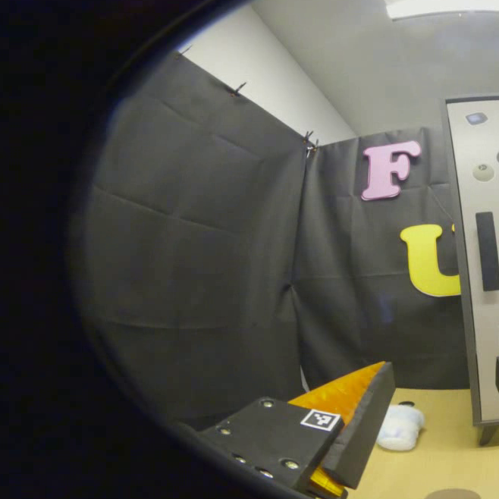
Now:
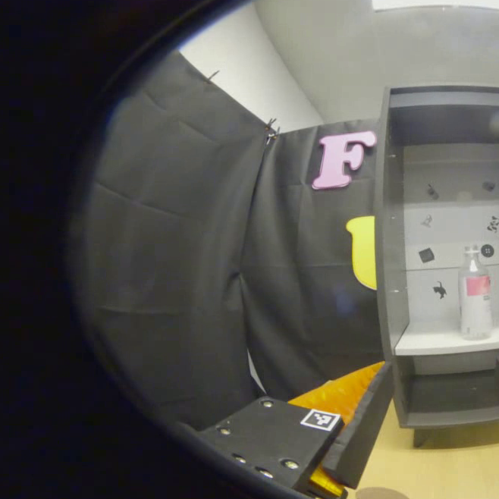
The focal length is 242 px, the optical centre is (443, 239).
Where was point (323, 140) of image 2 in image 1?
[367, 151]
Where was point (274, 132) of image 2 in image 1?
[313, 144]
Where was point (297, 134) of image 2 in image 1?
[338, 146]
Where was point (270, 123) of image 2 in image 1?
[307, 136]
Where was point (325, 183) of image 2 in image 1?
[374, 194]
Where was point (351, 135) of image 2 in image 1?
[394, 145]
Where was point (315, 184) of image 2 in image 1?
[364, 195]
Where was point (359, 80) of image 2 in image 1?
[388, 90]
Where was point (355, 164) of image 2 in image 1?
[402, 175]
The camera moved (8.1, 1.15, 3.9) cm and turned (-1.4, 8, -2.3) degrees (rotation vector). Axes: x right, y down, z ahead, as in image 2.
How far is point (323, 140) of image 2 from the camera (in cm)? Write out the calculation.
In image 1: (367, 151)
Lens distortion: too large to triangulate
Estimated depth ≈ 104.0 cm
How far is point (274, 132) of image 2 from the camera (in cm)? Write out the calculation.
In image 1: (313, 144)
Lens distortion: too large to triangulate
Estimated depth ≈ 106.7 cm
